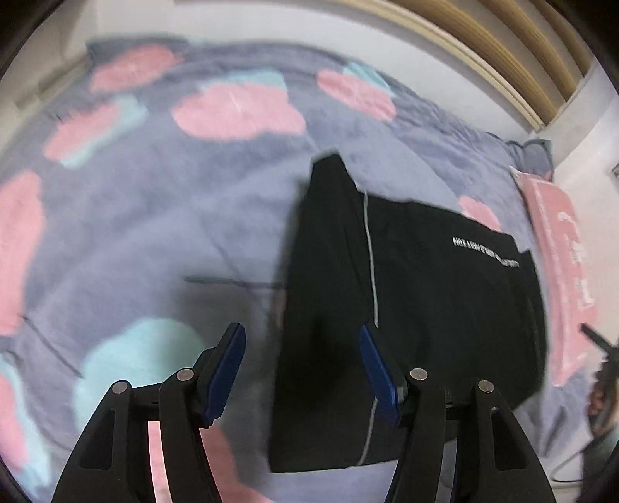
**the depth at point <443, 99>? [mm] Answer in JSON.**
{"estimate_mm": 543}

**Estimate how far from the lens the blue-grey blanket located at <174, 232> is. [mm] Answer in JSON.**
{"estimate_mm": 227}

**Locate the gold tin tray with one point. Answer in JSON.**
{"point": null}

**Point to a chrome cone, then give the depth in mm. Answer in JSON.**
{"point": null, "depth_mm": null}

